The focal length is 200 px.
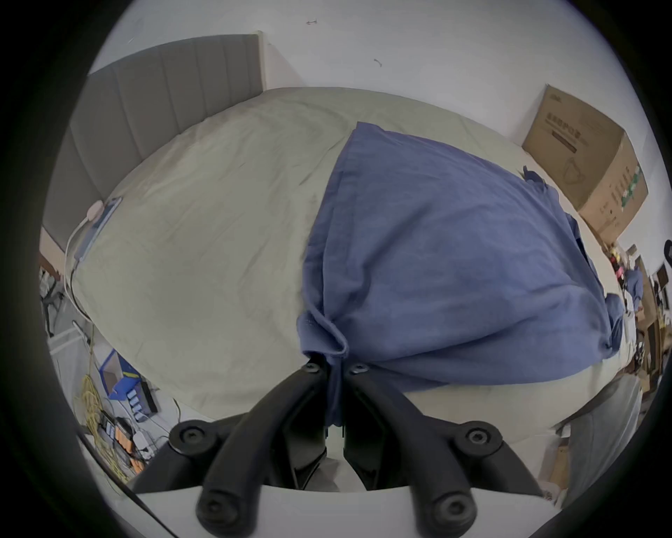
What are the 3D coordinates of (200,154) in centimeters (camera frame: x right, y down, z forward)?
(-25.6, -21.7, 27.5)

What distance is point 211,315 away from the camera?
12.7 cm

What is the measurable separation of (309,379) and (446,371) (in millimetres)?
108

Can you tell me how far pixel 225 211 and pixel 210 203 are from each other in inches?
1.29

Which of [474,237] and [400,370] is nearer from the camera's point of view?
[400,370]

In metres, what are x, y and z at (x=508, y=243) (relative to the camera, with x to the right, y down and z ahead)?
(0.207, -0.032, 0.178)

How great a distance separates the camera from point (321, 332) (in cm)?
12.2

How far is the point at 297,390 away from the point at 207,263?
0.449 ft

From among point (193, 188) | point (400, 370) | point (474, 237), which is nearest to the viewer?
point (400, 370)

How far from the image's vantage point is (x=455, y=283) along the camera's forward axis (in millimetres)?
153

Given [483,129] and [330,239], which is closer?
[330,239]

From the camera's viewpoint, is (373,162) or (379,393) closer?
(379,393)

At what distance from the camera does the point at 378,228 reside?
0.569ft

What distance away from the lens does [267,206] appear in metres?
0.19

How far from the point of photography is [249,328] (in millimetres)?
126

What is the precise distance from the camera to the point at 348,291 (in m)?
0.14

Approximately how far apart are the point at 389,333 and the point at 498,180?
35.9 centimetres

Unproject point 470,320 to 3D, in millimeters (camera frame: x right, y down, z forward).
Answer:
(108, 41, 135)

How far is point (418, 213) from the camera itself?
190 mm

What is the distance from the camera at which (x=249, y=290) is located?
0.14 meters

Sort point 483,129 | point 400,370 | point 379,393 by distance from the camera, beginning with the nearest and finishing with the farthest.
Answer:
point 379,393
point 400,370
point 483,129

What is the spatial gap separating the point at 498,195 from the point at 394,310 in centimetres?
27.8
